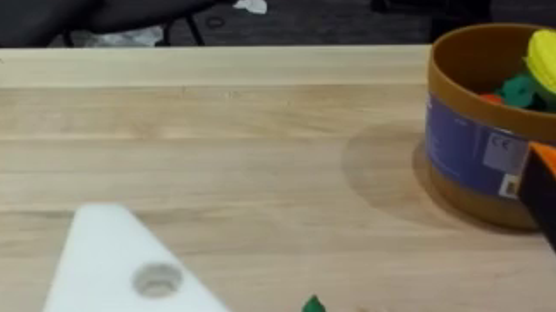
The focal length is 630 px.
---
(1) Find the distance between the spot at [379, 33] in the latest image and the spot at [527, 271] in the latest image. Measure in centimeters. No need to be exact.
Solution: 254
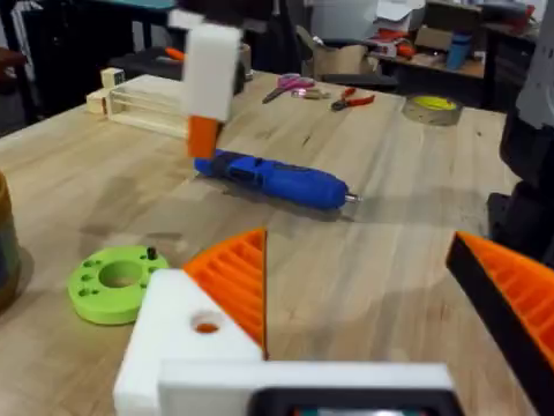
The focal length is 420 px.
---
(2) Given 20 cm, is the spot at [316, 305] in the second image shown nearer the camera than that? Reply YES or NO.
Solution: NO.
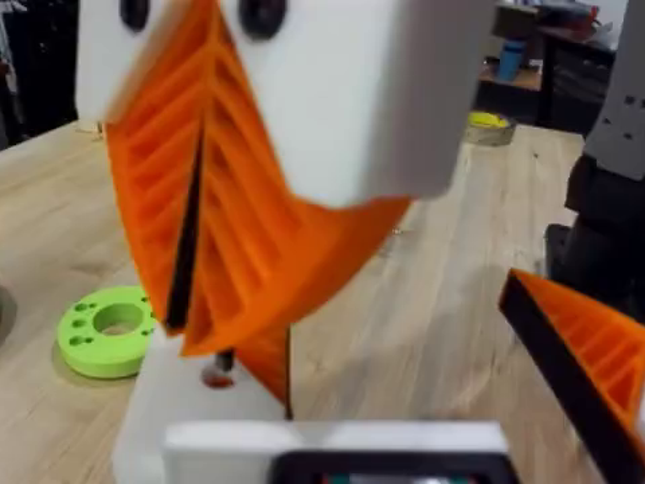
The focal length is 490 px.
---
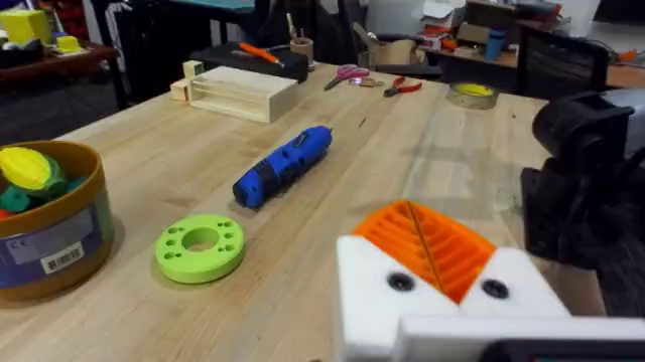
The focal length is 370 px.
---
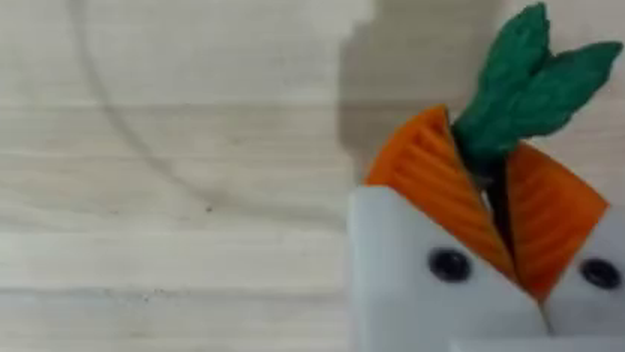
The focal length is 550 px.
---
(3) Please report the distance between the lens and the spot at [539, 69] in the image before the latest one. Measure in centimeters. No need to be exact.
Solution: 145
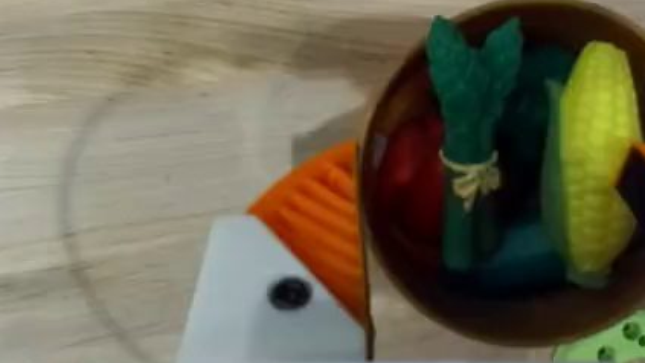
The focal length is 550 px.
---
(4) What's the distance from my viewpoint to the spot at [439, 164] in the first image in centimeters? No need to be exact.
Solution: 44
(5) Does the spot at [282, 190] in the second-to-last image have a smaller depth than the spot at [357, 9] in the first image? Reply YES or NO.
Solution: YES.
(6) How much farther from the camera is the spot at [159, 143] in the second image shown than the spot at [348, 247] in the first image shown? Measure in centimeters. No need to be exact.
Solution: 23
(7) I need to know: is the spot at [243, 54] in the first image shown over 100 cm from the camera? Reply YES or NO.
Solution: NO.
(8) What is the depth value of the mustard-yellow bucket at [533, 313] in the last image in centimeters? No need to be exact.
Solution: 25
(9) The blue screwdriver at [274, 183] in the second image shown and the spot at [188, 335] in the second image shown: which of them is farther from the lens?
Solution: blue screwdriver at [274, 183] in the second image shown
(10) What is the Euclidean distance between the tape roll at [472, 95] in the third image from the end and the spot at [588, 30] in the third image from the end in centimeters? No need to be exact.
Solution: 191
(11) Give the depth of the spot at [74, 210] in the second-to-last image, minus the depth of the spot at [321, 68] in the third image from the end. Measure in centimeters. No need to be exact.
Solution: -60
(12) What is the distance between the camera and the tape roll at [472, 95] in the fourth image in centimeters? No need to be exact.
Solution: 78
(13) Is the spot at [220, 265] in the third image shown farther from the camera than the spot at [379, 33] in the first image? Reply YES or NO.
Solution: NO.
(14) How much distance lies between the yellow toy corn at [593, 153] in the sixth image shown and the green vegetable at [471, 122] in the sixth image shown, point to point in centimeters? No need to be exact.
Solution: 5
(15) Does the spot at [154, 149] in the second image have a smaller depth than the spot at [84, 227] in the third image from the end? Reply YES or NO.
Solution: NO.
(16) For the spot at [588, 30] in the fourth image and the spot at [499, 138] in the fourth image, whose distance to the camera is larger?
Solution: spot at [588, 30] in the fourth image
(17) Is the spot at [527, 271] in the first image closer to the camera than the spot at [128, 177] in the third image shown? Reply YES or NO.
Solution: NO.
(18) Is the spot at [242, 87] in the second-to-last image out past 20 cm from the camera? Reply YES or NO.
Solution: YES.
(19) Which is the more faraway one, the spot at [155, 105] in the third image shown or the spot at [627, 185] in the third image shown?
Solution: spot at [627, 185] in the third image shown
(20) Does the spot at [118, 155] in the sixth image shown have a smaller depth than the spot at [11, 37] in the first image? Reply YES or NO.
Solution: YES.
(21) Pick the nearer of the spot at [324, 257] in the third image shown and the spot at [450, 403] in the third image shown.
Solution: spot at [324, 257] in the third image shown
